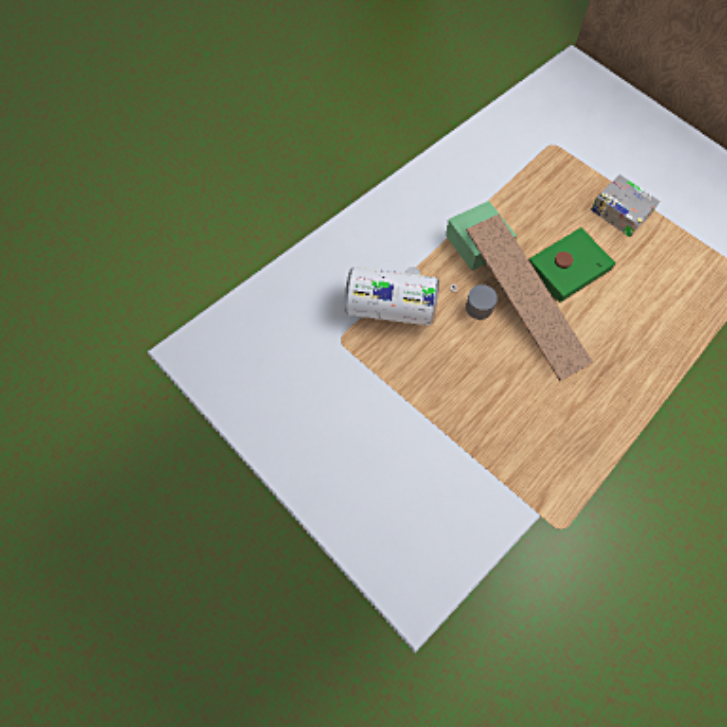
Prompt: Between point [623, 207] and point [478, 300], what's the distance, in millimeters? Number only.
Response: 282

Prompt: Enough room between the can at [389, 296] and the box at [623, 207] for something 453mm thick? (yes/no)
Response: no

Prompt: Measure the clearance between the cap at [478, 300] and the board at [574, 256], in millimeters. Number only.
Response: 82

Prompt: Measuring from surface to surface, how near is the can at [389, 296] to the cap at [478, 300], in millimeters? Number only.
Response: 42

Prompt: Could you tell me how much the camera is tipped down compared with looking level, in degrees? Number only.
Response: 65

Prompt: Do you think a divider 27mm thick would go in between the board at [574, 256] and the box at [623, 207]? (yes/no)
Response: yes

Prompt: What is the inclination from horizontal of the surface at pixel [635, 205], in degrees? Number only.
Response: 1

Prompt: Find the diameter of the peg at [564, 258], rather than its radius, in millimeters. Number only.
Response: 26

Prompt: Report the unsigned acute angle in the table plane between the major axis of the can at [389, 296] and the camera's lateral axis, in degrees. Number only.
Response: 9

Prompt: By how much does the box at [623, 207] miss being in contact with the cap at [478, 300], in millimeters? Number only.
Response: 236

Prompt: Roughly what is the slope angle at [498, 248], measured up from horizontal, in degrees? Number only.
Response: 11

